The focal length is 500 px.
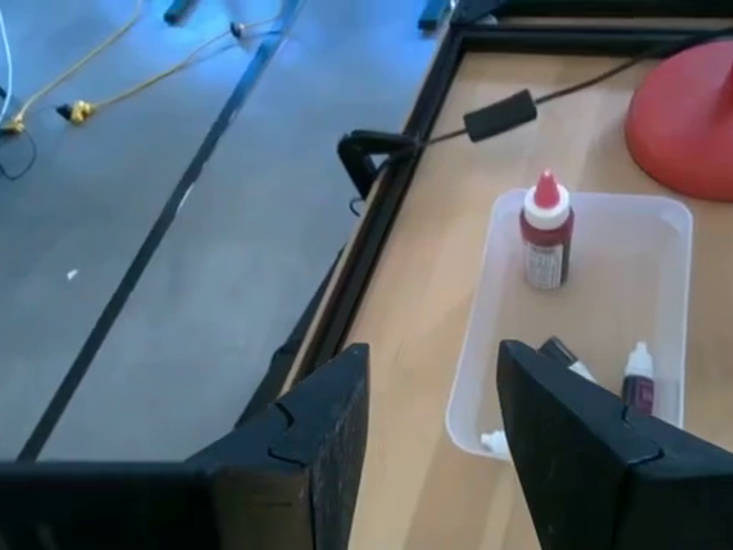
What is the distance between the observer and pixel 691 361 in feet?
1.052

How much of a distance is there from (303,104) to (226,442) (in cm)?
213.7

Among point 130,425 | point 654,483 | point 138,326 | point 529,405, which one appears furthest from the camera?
point 138,326

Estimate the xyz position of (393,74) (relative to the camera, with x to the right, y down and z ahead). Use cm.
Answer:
(11.0, -80.9, 199.3)

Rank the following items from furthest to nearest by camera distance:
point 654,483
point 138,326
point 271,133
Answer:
point 271,133 → point 138,326 → point 654,483

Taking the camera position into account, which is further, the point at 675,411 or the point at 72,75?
the point at 72,75

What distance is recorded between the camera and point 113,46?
2807 millimetres

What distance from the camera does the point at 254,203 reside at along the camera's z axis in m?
1.861

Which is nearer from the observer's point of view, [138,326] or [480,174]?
[480,174]

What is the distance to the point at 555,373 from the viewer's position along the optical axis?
89mm

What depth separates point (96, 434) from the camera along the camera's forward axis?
1.596m

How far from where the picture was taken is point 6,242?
2265mm

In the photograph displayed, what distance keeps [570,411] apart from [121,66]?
3130mm

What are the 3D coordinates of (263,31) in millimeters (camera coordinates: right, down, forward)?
(-492, -1171, 2408)

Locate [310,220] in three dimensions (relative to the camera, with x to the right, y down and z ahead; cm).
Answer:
(-19.0, -18.8, 173.2)

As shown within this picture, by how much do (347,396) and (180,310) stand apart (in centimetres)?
176.8

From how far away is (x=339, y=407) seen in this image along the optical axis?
76mm

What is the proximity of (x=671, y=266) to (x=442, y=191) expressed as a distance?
20.0 cm

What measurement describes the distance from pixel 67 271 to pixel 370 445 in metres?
2.049

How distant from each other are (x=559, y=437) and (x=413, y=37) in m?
2.237

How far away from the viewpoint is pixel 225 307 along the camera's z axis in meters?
1.668

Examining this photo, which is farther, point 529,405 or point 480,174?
point 480,174

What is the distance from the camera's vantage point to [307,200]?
178.6cm
